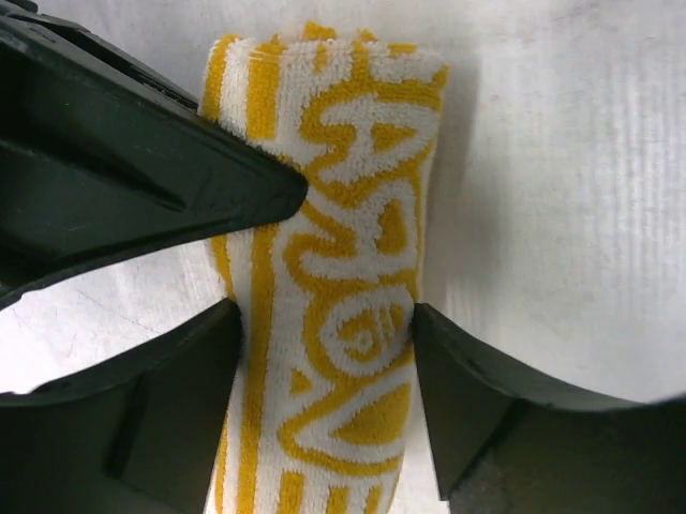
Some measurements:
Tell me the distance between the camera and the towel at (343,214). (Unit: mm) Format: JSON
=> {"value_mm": 122}
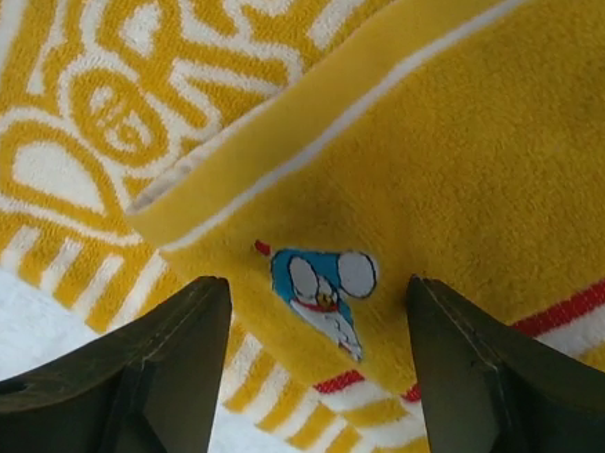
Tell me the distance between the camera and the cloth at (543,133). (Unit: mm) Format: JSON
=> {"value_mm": 139}
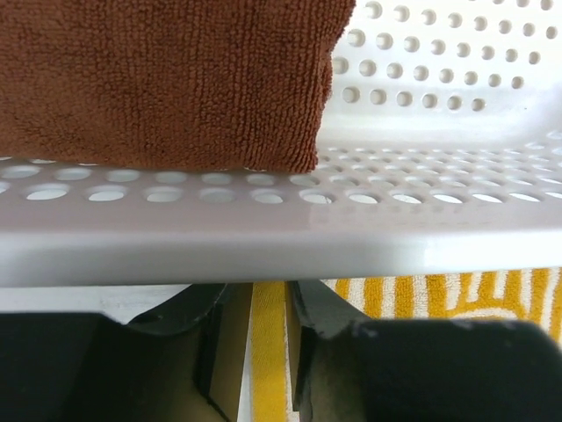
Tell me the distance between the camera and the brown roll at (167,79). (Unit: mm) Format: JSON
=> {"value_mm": 69}
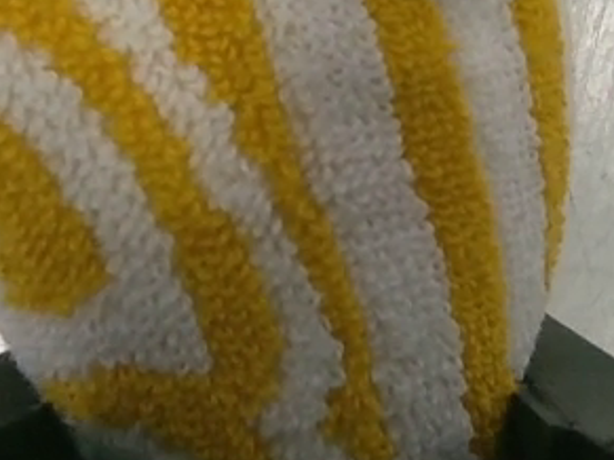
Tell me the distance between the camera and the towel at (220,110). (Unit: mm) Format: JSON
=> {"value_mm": 67}
